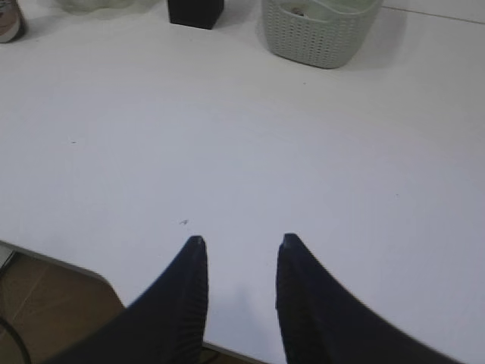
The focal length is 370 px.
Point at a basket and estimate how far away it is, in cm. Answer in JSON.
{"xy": [320, 33], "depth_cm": 47.9}
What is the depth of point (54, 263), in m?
0.361
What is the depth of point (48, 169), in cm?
41.4
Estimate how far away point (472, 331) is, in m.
0.311
